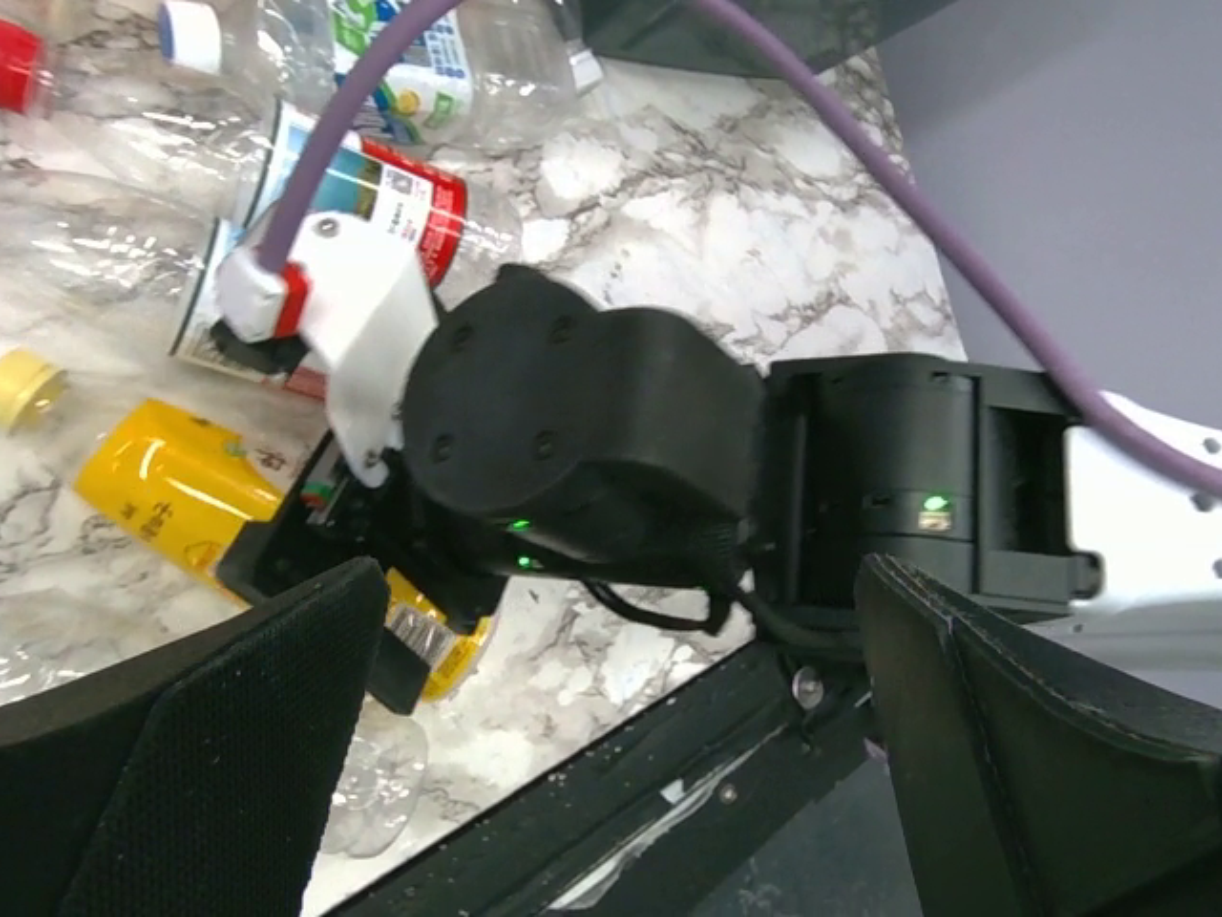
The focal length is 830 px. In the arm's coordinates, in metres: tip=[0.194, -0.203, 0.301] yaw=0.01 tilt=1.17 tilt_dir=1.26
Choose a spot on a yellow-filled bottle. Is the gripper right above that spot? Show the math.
Yellow-filled bottle: at (165, 469)
Going straight down, the gripper lands at: (253, 603)
Gap right in the image ~ -0.046 m
Gap up in the image ~ 0.050 m
Image right, in the arm's axes = (cos(yaw), sin(yaw)) = (cos(0.01), sin(0.01)) = (1.000, 0.010)
Image up, in the arm's axes = (-sin(yaw), cos(yaw)) = (-0.010, 1.000)
Move = gap right * image right + gap up * image up = -0.046 * (1.000, 0.010) + 0.050 * (-0.010, 1.000) = (-0.046, 0.050) m
Goal = tip + move = (0.194, -0.203) + (-0.046, 0.050) = (0.148, -0.153) m
Length of the move = sqrt((-0.046)**2 + 0.050**2) = 0.068 m
Lined up (within 0.02 m)? 0.068 >= 0.02, so no
